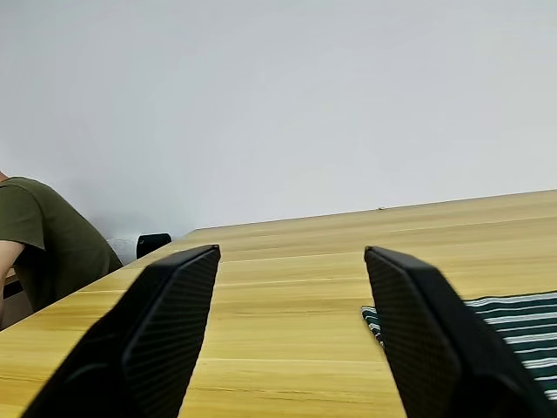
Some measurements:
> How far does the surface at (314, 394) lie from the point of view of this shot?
Roughly 0.240 m from the viewpoint.
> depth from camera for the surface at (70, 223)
The surface at (70, 223) sits about 0.742 m away.
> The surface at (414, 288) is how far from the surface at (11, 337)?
~0.614 m
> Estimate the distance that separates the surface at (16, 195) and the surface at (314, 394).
Just about 0.836 m.
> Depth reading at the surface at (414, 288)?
Its depth is about 0.065 m.
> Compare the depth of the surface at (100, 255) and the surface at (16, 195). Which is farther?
The surface at (100, 255) is deeper.
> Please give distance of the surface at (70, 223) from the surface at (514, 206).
It's about 1.175 m.
